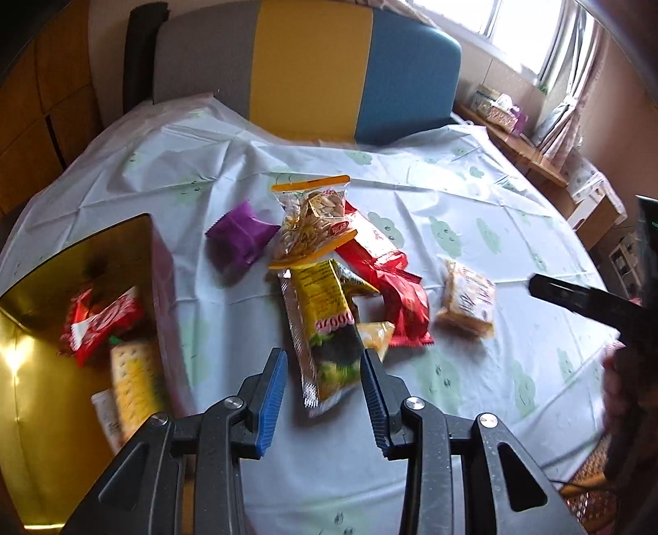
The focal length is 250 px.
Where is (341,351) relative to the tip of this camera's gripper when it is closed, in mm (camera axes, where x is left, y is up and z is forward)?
(-12, -6, 29)

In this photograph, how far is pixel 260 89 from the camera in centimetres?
61.4

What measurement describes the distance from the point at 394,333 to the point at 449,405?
82 millimetres

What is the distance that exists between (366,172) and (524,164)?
83.1cm

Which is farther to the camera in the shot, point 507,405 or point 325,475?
point 507,405

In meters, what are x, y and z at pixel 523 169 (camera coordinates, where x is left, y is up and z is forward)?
(-0.766, 0.451, 0.661)

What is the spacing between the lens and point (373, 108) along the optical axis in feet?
2.298

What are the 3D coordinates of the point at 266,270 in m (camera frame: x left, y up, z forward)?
(0.050, 0.015, 0.218)

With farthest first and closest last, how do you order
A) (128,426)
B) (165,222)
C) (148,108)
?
(148,108) > (165,222) > (128,426)

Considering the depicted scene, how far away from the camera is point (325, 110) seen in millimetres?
700

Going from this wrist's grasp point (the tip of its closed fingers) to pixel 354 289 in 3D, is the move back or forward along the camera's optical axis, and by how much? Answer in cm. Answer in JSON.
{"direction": "forward", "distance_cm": 5.7}

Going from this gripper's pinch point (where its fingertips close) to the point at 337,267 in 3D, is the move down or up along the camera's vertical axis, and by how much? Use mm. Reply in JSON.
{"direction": "up", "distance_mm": 50}

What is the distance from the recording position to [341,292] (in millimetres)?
177

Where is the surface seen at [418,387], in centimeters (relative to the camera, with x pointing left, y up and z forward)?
(-7.7, -8.1, 18.3)

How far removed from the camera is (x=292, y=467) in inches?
5.45

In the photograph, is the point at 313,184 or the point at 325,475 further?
the point at 313,184

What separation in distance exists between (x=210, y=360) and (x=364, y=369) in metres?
0.126

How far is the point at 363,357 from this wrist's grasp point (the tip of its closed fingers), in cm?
2.7

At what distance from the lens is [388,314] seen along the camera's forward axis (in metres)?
0.197

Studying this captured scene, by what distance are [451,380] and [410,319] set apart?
0.071 metres

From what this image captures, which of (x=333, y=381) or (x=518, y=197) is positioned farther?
(x=518, y=197)

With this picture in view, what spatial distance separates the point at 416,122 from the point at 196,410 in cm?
100.4

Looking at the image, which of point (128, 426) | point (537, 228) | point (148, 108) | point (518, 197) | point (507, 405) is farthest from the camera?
point (148, 108)

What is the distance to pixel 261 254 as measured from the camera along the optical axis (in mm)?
226

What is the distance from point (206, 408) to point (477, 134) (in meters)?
1.013

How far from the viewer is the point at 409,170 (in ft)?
1.195

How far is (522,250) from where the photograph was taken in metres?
0.320
